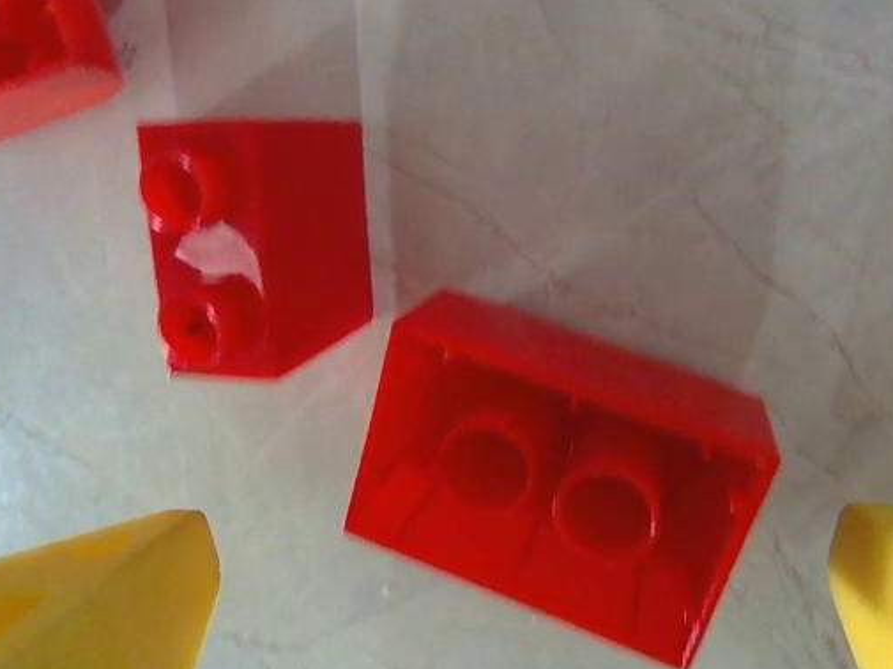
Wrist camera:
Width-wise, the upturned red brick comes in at 47 mm.
